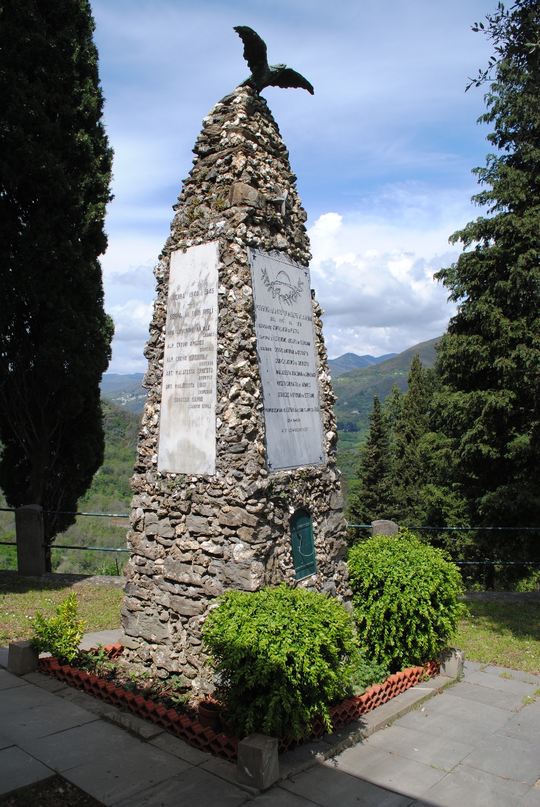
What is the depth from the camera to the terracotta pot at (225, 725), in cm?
407.8
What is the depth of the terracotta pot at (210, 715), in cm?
413.7
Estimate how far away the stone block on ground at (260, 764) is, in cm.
342.4
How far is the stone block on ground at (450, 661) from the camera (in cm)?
561.7
